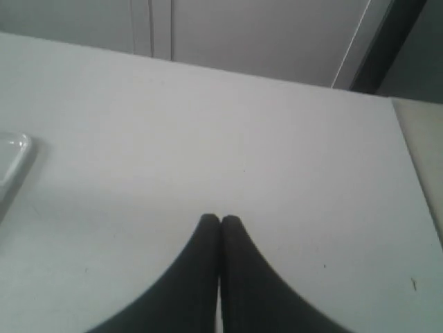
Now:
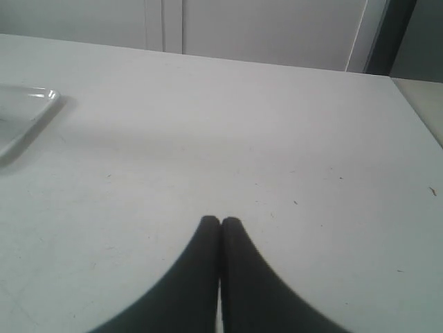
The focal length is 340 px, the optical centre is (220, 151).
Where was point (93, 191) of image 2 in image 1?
[70, 293]
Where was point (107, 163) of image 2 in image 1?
[85, 248]
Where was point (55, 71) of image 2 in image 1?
[26, 96]
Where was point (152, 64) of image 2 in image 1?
[134, 83]
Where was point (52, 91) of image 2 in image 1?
[24, 138]
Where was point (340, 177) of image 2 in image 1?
[326, 260]
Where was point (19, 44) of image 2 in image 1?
out of view
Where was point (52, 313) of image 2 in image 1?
out of view
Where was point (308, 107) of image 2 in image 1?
[300, 149]
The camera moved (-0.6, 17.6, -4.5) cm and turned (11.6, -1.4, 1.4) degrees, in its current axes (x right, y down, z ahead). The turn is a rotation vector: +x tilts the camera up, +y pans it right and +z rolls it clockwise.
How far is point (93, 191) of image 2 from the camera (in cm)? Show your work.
Same point in image 1: (70, 293)
Lens distortion: small
With the camera's turn undone = (70, 293) rotated by (-11.6, 1.4, -1.4) degrees = (68, 385)
Shift in y = 385 - 191 = 194 px
Pixels from centre = 385 - 151 = 234 px
Depth = (focal length · move down - pixels from centre · move ahead) / shift = (340 · 17.6 - 234 · (-4.5)) / 194 = (5984 - (-1053)) / 194 = 7037 / 194 = 36.3 cm
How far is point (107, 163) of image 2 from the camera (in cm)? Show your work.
Same point in image 1: (85, 248)
Lens distortion: small
With the camera's turn undone = (85, 248) rotated by (-11.6, 1.4, -1.4) degrees = (87, 330)
Shift in y = 330 - 163 = 167 px
Pixels from centre = 330 - 151 = 179 px
Depth = (focal length · move down - pixels from centre · move ahead) / shift = (340 · 17.6 - 179 · (-4.5)) / 167 = (5984 - (-805.5)) / 167 = 6789.5 / 167 = 40.7 cm
